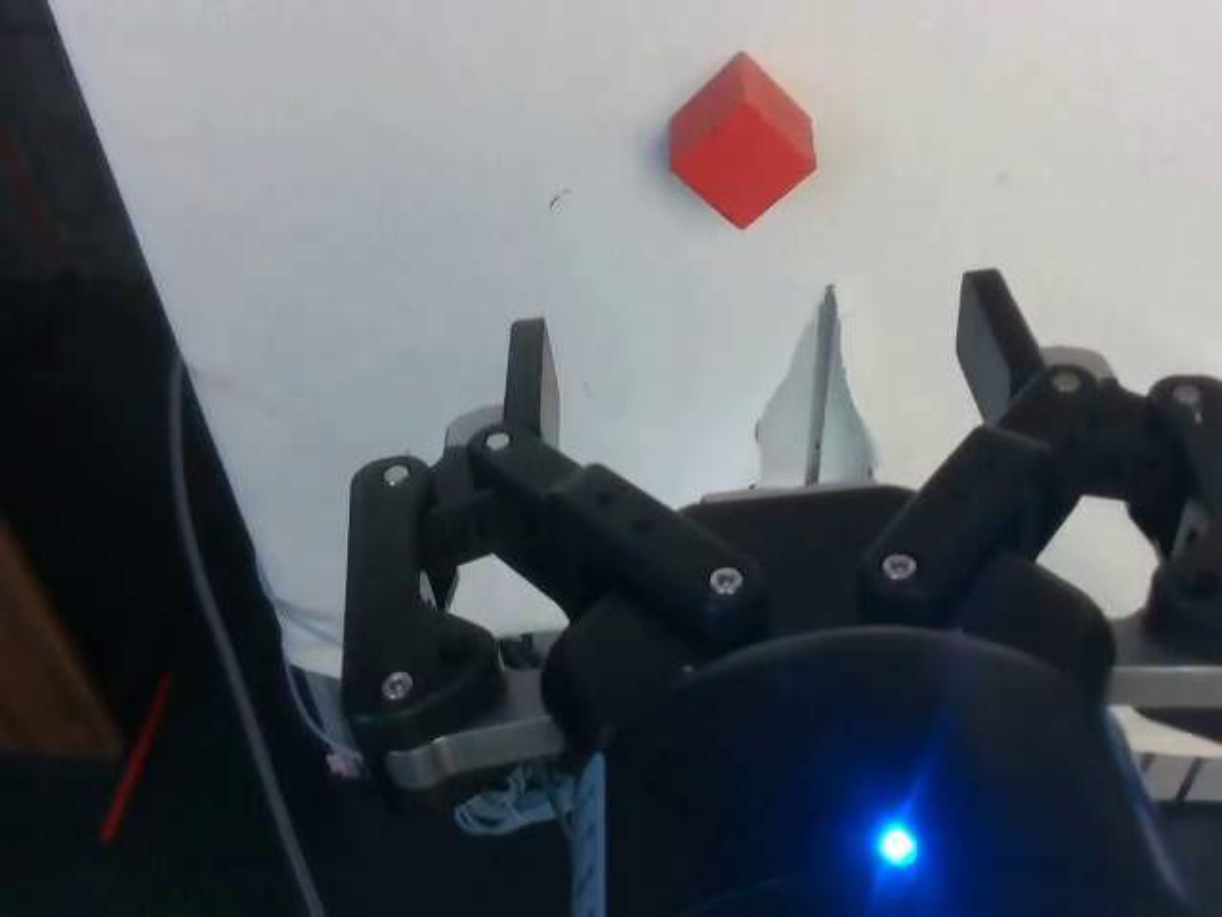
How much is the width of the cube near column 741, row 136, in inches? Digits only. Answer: 2.5
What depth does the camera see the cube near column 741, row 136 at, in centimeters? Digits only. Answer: 52.5
